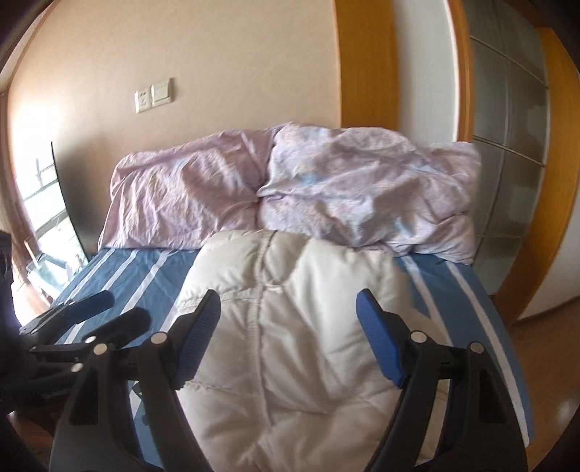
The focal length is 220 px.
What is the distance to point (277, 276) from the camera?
201 millimetres

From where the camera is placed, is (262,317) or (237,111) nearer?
(262,317)

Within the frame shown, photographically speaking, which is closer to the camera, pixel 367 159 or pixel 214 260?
pixel 214 260

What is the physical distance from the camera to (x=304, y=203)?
51.0 cm

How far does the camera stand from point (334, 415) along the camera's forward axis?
4.80 inches

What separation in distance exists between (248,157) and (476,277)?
683 millimetres

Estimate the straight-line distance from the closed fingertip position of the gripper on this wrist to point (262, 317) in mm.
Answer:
60

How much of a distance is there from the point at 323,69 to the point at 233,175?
1.241 ft

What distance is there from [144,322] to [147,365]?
75mm

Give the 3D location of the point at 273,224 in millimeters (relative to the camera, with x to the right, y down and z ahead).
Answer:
(-36, -31, 529)

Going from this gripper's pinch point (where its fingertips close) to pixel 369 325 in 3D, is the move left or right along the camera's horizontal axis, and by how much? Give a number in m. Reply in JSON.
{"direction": "right", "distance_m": 0.038}

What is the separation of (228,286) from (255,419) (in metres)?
0.13

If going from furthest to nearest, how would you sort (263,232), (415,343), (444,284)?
(444,284) → (263,232) → (415,343)

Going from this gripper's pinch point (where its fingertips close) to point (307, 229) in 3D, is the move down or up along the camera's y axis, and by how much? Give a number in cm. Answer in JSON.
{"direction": "up", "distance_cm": 5.4}

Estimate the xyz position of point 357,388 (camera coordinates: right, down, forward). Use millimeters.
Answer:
(49, 108, 127)

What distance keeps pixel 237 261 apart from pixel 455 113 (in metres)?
0.70

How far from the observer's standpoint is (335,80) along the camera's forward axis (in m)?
0.48

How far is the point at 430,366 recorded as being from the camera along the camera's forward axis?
0.06m

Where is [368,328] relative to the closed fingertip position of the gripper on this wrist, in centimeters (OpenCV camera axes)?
(3.8, 0.8, -3.1)

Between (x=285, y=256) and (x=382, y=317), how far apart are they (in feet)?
0.43

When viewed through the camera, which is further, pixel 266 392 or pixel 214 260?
pixel 214 260

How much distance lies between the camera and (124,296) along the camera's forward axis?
0.42 meters

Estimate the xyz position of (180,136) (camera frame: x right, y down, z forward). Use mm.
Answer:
(-356, -330, 617)

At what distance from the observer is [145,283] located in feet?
1.53

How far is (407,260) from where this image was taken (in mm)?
514

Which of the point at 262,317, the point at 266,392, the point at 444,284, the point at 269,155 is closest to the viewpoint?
the point at 266,392

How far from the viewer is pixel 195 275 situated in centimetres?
24.6
